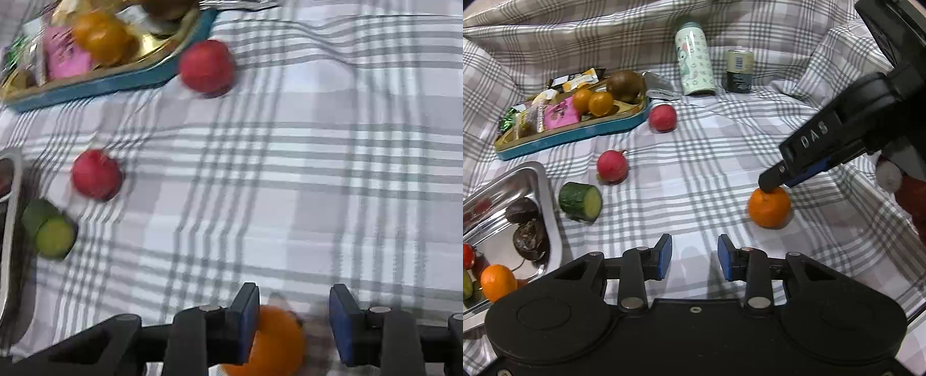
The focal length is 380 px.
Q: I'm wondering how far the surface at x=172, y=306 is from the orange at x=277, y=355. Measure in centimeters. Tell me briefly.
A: Best guess: 8.4 cm.
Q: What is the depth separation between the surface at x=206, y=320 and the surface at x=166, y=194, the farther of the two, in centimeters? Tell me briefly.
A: That's about 16.3 cm.
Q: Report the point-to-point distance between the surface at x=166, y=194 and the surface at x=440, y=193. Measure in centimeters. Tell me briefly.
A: Just about 17.1 cm.
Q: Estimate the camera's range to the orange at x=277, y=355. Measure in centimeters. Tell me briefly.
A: Around 15.3 cm.
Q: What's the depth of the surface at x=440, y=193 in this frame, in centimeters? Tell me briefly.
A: It's 18.0 cm away.
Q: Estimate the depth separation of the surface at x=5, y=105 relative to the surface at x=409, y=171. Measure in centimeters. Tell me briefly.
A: Something like 21.5 cm.
